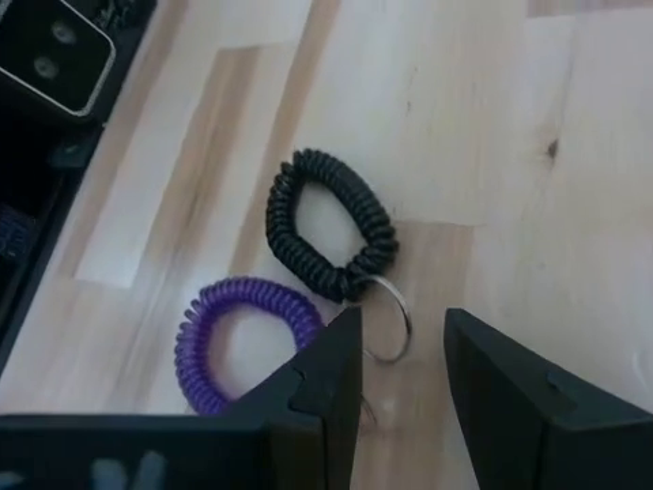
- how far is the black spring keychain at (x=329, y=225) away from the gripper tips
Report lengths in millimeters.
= 48
